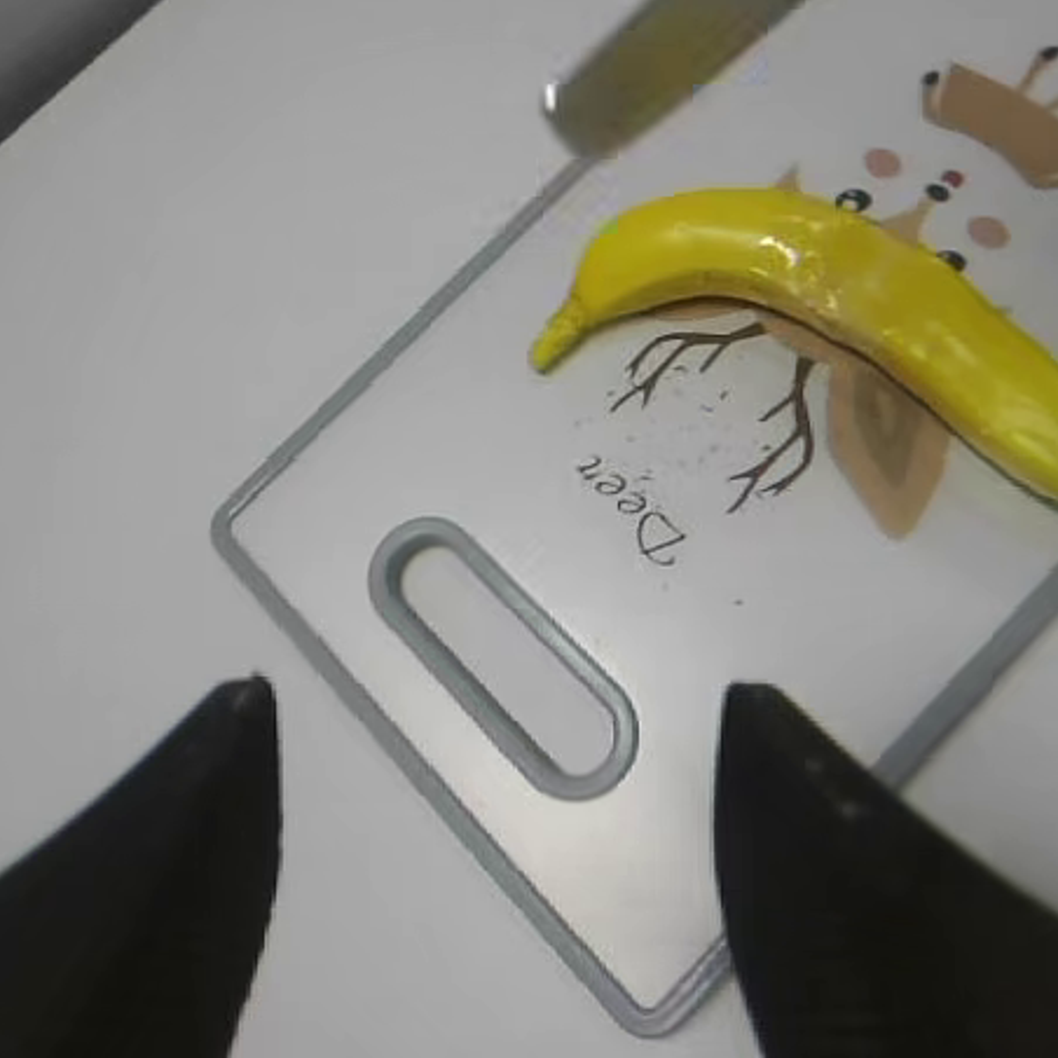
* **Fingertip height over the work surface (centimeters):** 25
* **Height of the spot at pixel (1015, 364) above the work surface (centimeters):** 4
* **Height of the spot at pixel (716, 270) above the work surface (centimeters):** 3
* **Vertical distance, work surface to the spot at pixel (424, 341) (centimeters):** 0
